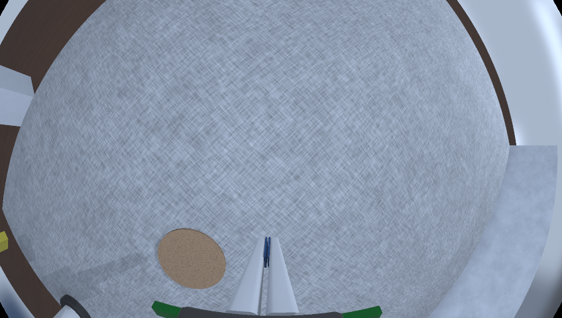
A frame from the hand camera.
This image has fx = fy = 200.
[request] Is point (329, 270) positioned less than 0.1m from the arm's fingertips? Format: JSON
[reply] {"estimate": false}
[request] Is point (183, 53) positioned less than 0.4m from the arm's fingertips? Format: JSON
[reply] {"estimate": true}
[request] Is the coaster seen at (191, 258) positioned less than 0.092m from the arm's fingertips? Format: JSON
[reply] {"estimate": false}
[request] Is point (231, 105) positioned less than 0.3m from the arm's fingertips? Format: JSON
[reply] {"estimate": true}
